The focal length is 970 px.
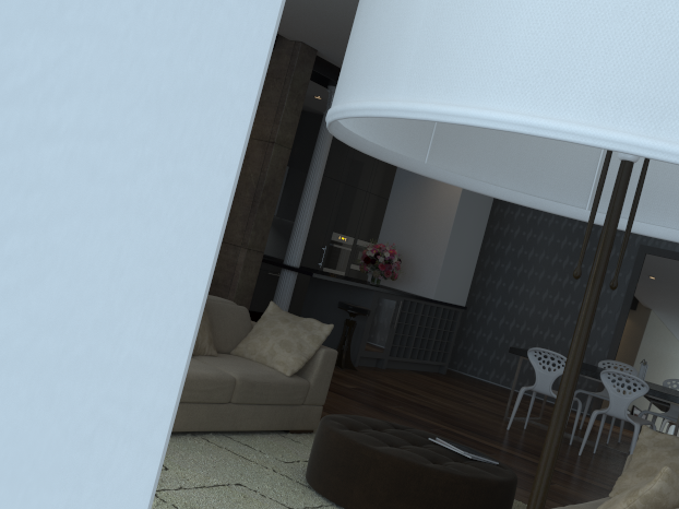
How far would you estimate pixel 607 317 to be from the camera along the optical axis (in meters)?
12.8

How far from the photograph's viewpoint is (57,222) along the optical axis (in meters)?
0.23

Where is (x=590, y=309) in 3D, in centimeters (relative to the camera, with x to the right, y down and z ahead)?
(29, 6, 113)

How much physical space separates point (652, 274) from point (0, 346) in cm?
1297

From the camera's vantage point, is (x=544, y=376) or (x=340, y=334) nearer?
(x=544, y=376)

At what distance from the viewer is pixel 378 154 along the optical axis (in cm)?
134

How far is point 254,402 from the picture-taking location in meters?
5.72

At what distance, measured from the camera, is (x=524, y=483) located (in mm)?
6808

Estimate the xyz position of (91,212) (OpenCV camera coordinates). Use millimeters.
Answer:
(-62, -10, 238)

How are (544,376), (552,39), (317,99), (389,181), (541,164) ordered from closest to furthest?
(552,39) → (541,164) → (544,376) → (317,99) → (389,181)

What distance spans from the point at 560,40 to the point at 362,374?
9.81 metres

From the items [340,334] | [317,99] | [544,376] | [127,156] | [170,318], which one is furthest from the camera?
[317,99]

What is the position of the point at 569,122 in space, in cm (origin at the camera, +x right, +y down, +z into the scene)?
(19, -11, 82)

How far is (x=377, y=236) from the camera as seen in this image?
595 inches

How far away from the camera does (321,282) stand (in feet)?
37.5

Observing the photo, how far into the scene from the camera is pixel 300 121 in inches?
534

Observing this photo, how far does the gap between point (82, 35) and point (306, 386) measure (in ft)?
19.6

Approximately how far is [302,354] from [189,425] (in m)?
1.10

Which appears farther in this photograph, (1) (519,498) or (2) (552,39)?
(1) (519,498)

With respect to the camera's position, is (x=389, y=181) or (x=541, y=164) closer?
(x=541, y=164)

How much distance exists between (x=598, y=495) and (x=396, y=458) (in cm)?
310

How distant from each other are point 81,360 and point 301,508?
443 centimetres

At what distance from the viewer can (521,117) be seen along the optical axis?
838 mm
